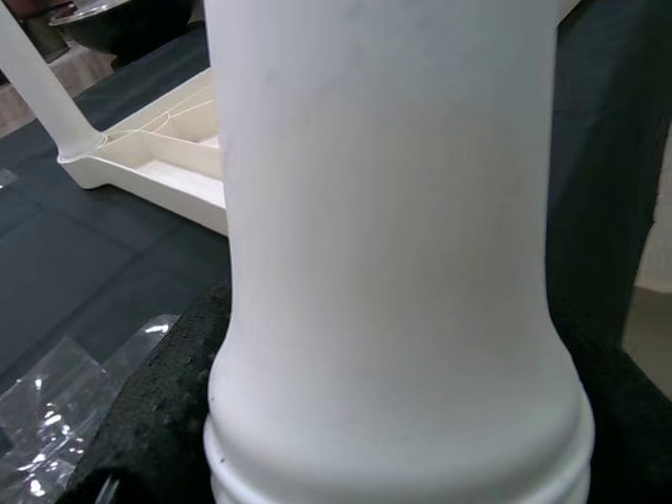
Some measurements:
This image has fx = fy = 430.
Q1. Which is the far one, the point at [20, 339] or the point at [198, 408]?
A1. point at [20, 339]

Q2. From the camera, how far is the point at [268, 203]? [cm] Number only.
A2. 6.1

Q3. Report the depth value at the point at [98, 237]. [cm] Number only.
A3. 35.3

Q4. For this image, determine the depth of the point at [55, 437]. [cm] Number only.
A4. 22.0

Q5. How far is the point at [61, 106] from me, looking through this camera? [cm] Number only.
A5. 39.1

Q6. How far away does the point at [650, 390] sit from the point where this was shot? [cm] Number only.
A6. 6.0

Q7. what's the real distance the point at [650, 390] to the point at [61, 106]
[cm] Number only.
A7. 47.4

